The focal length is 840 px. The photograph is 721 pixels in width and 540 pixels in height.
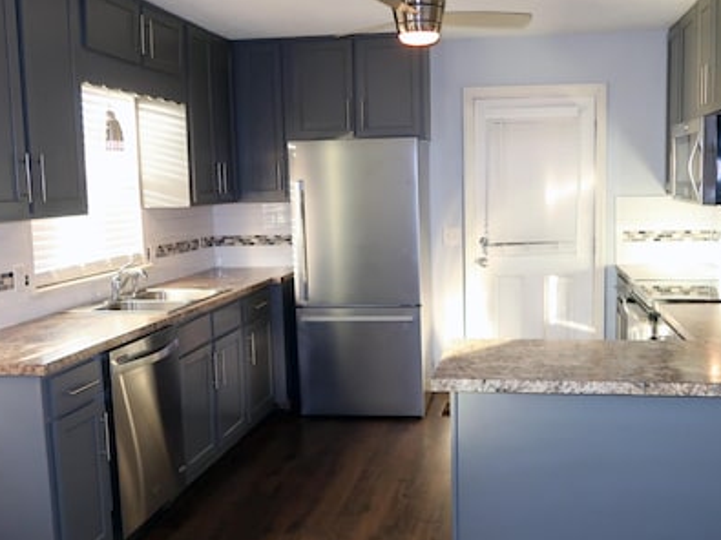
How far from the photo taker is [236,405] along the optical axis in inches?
181

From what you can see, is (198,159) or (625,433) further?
(198,159)

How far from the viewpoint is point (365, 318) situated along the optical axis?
5112mm

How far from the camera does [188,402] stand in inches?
157

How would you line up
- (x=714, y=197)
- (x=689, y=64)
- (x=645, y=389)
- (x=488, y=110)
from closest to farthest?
1. (x=645, y=389)
2. (x=714, y=197)
3. (x=689, y=64)
4. (x=488, y=110)

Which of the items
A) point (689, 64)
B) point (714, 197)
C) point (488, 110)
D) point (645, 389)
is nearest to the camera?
point (645, 389)

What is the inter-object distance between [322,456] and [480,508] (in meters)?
1.90

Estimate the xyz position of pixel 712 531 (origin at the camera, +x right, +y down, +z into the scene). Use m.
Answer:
(1.10, 0.82, 2.56)

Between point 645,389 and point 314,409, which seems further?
point 314,409

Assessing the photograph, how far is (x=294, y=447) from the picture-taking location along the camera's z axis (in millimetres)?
4672

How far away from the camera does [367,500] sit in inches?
152

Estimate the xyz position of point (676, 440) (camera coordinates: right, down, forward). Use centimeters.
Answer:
(98, 53, 255)

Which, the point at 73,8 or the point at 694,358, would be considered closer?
the point at 694,358

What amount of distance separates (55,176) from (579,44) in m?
3.43

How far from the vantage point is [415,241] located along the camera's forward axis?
4982 mm

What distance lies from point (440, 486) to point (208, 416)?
3.92 feet

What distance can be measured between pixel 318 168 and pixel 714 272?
99.0 inches

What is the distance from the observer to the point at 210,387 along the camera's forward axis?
13.9ft

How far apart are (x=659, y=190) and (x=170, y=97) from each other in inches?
121

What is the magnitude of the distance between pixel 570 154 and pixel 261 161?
2.01 meters

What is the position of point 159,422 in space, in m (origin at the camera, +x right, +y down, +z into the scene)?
(-0.86, 0.66, 3.69)

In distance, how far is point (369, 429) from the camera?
4.97m

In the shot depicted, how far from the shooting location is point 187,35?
4.80 m
